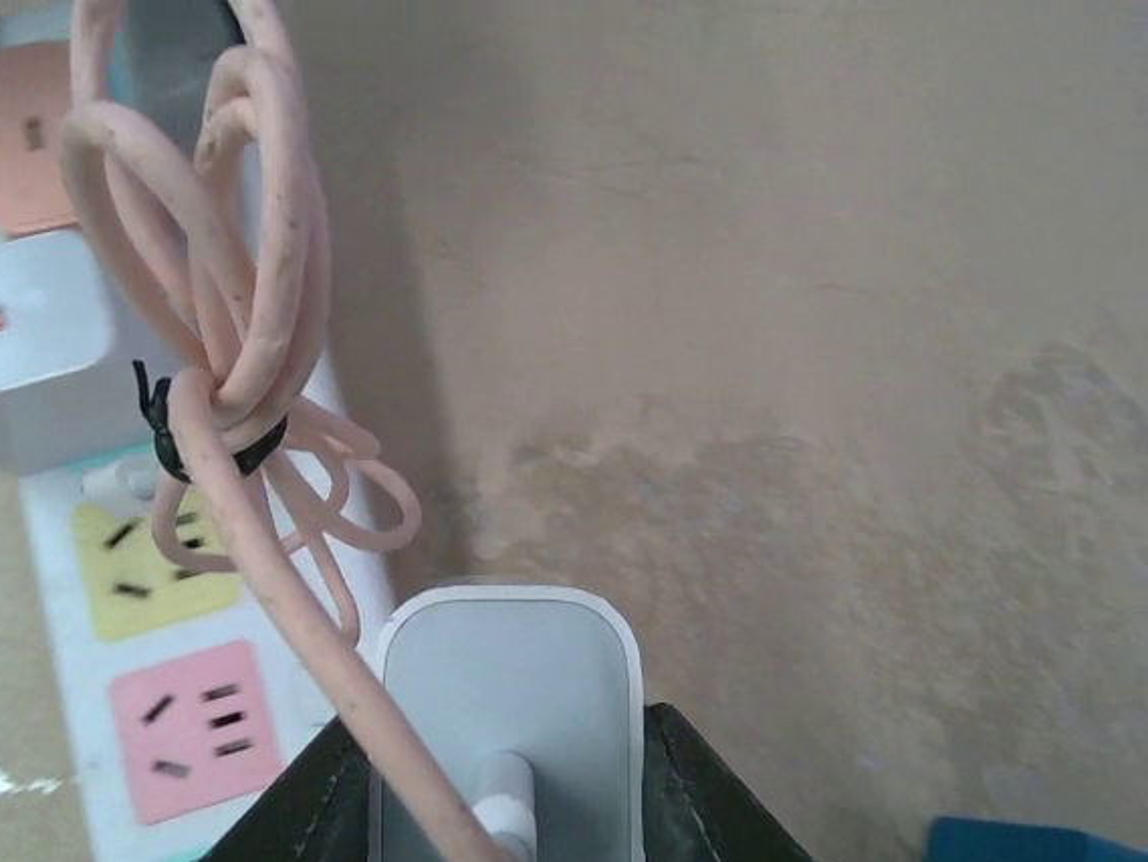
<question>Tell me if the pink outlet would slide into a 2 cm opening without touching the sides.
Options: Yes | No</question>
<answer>No</answer>
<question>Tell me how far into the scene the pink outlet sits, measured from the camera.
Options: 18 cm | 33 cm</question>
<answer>18 cm</answer>
